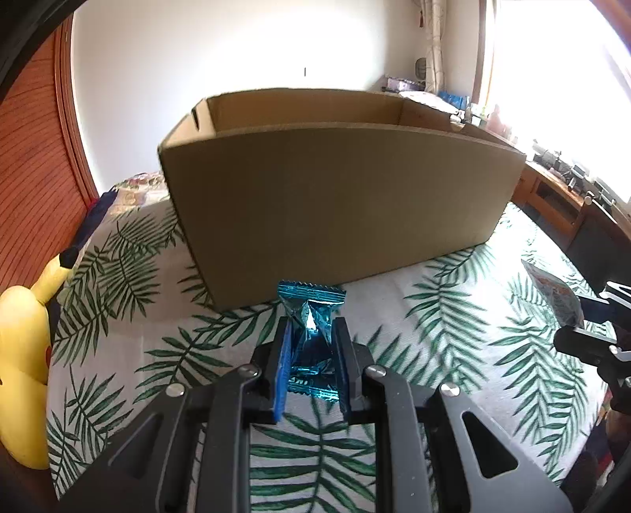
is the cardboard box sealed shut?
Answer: No, it's open
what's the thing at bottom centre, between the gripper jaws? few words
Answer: a shiny wrapped packet
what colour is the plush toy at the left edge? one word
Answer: Yellow
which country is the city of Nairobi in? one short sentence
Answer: Nairobi is in Kenya.
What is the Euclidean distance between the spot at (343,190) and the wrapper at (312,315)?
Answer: 6.5 centimetres
